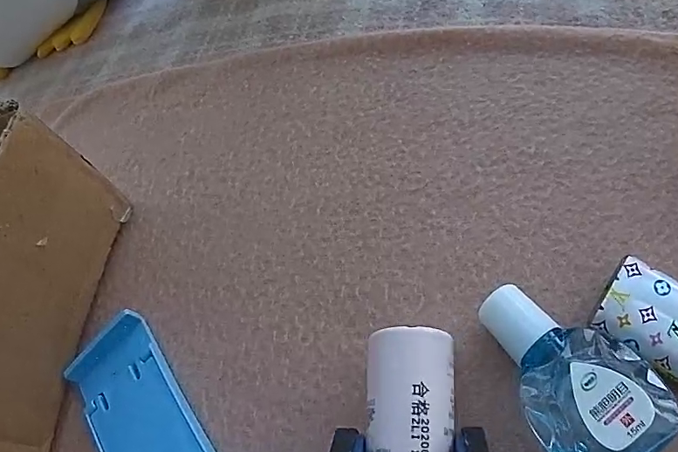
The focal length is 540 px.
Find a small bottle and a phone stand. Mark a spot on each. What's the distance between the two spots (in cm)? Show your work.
Small bottle: at (589, 407), depth ≈ 11.1 cm
Phone stand: at (153, 441), depth ≈ 14.6 cm
Difference across the image ≈ 11.7 cm
Depth difference = 14.6 − 11.1 = 3.5 cm
Distance = √(difference across the image² + depth difference²) = √(11.7² + 3.5²) = 12.2 cm
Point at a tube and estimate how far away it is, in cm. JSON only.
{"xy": [410, 441], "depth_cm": 11.0}
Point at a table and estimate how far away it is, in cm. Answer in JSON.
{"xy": [406, 154], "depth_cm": 16.6}
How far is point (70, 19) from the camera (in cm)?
26.5
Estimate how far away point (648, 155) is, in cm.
14.7
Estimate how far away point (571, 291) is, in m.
0.138
